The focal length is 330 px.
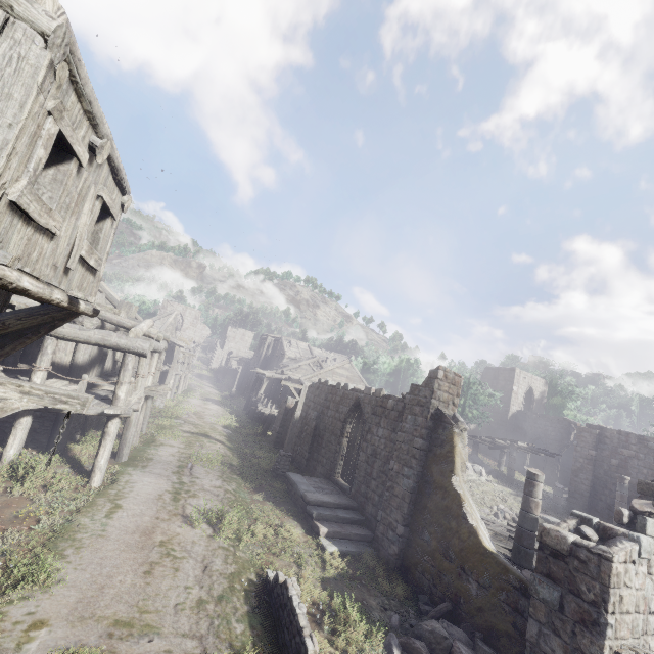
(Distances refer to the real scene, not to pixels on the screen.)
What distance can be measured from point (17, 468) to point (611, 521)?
103ft

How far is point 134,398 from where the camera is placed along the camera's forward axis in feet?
40.4

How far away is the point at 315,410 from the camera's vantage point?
20188 mm

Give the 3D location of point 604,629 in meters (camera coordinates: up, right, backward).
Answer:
(-5.48, 5.02, -5.91)

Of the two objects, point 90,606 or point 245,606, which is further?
point 245,606

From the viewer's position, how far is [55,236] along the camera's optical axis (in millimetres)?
5113

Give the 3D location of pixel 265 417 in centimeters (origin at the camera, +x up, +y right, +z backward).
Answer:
(-780, -533, -2820)

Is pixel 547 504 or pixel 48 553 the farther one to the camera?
pixel 547 504

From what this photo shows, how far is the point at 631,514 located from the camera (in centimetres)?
795

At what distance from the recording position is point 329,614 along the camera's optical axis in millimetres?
7516

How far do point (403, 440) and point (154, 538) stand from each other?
8.28 m

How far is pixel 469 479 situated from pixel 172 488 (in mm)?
20732

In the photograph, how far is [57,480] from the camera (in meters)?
10.2

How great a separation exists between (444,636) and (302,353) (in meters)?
43.2

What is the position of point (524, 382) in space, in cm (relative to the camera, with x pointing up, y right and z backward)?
(-635, 2254, -3728)

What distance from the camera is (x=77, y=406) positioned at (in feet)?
12.5

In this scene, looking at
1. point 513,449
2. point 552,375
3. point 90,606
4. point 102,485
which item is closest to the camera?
point 90,606

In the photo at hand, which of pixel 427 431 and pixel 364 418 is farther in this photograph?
pixel 364 418

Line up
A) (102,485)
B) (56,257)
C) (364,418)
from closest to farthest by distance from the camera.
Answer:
(56,257) < (102,485) < (364,418)

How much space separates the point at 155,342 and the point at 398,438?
11069 millimetres

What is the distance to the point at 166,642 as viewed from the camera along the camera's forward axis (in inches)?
233

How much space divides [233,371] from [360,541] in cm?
6449

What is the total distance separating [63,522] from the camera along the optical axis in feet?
27.5
